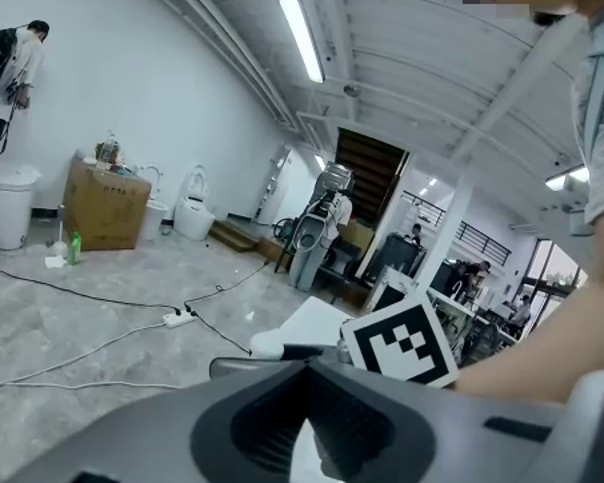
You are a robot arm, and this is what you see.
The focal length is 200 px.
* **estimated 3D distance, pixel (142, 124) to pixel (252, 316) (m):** 2.34
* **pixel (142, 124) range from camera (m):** 1.73
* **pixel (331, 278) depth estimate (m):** 3.09
